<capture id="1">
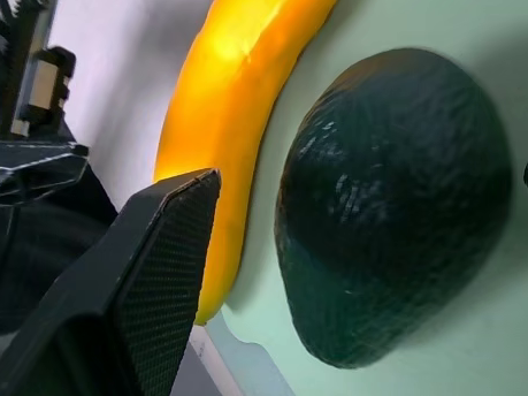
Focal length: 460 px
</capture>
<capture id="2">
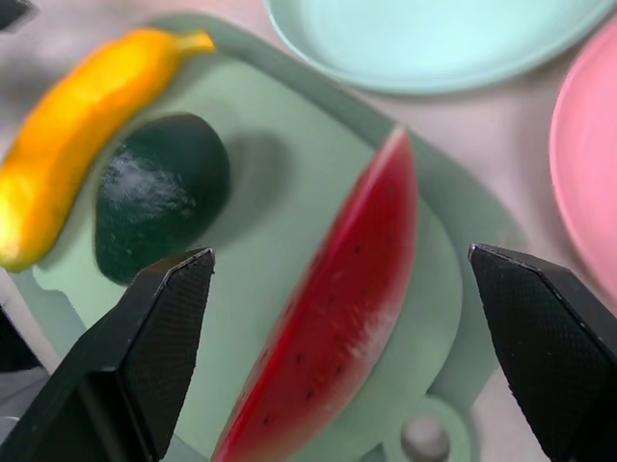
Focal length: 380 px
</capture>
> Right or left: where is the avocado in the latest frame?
left
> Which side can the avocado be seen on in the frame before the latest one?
right
